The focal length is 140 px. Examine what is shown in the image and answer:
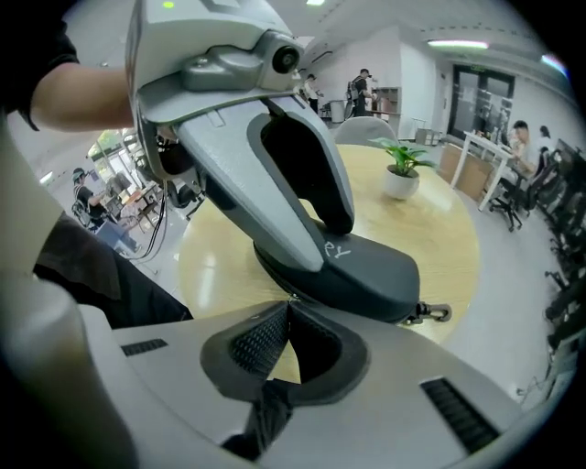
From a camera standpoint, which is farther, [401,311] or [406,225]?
[406,225]

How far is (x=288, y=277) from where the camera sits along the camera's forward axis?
0.375 feet

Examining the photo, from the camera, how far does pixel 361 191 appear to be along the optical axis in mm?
236

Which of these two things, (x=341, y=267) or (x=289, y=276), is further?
(x=289, y=276)

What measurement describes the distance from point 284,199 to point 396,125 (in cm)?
401.1

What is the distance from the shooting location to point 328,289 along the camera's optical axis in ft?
0.290

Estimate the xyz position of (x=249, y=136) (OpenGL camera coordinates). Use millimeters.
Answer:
(-25, 57, -71)

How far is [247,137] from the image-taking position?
0.070 m

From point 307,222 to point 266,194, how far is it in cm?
3.1

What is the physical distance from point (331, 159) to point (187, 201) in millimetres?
2006

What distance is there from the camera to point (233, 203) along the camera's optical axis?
0.069 meters

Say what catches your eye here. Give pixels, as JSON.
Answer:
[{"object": "glasses case", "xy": [366, 269]}]

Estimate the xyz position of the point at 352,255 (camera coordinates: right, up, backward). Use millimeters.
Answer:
(43, -16, -92)

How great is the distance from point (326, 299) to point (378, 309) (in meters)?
0.035

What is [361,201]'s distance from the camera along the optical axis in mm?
218

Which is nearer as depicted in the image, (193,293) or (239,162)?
(239,162)

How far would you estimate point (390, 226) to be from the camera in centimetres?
17.1

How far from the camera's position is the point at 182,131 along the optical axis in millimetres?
50
